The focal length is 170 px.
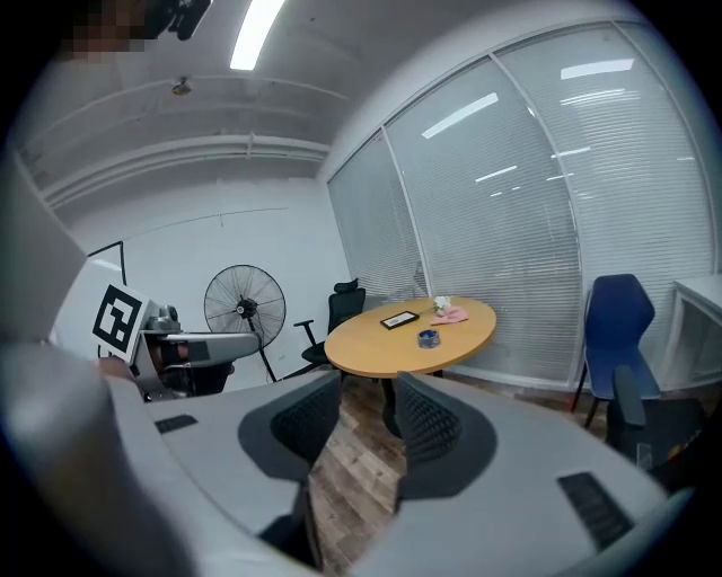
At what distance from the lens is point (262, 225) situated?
5.896 feet

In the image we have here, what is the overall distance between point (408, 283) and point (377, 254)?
0.468m

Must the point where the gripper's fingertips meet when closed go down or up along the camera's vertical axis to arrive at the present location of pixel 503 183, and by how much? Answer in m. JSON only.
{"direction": "up", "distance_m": 0.682}

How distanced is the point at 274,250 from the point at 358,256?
0.997 metres

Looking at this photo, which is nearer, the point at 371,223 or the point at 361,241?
the point at 371,223

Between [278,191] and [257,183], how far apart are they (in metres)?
0.290

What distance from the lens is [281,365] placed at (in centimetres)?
182.6

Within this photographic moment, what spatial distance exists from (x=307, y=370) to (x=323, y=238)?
1.697 meters

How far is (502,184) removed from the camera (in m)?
0.759

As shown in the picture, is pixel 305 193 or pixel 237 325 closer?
pixel 237 325

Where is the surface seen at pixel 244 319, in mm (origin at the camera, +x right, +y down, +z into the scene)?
(-1103, 293, 1384)

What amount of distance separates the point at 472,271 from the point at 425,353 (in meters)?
0.806

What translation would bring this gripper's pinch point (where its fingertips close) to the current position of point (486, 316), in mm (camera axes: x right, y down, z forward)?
(609, 84, 615)

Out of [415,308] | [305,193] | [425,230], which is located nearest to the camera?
[415,308]

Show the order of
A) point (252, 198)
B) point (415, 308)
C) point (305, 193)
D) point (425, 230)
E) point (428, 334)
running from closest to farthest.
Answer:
point (428, 334) → point (415, 308) → point (425, 230) → point (252, 198) → point (305, 193)

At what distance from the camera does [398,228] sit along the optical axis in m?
1.471

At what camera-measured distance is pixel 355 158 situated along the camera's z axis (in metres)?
1.588

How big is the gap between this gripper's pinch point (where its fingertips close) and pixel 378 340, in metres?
0.734

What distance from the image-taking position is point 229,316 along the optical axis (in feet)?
4.361

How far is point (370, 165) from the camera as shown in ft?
4.866

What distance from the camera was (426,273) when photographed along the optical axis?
134.6 centimetres

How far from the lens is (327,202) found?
7.045 feet

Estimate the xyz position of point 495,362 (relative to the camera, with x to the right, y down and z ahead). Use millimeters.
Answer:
(1025, 576, 1063)

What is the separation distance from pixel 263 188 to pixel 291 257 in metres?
0.997

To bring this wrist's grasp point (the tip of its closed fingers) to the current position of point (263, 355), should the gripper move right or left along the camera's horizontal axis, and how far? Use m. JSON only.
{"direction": "left", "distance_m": 0.962}

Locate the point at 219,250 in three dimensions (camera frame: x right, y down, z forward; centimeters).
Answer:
(-160.4, -41.7, 155.2)

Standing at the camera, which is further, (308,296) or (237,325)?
(308,296)
